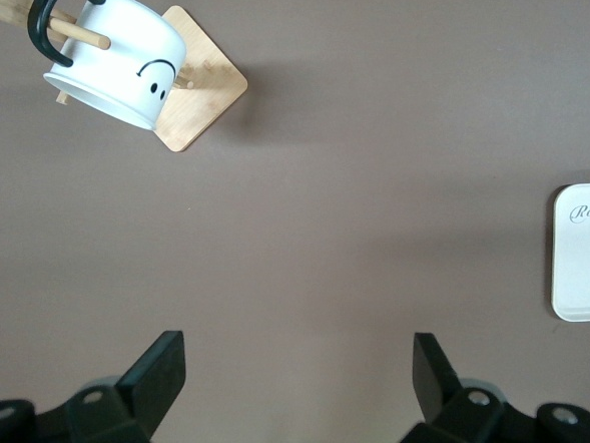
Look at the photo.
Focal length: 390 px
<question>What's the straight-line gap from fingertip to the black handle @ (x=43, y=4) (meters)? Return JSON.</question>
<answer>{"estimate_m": 0.306}</answer>
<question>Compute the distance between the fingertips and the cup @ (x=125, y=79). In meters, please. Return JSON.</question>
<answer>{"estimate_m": 0.272}</answer>
